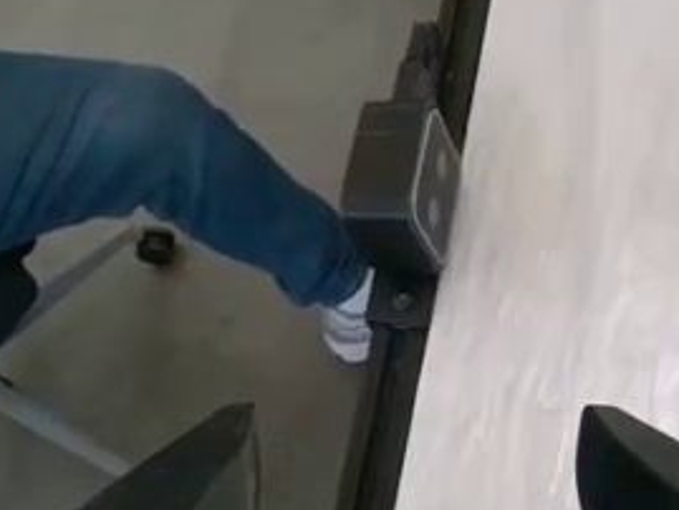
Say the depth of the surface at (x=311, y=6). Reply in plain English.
Roughly 1518 mm from the viewpoint.
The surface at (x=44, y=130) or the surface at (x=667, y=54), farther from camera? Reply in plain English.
The farther one is the surface at (x=44, y=130).
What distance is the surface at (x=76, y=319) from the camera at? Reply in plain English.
Close to 1387 mm.
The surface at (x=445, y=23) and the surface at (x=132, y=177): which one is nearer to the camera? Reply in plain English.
The surface at (x=445, y=23) is nearer the lens.
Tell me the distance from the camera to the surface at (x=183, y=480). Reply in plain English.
I'd say 79 mm.
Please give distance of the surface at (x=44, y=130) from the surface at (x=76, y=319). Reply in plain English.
662 mm or so.
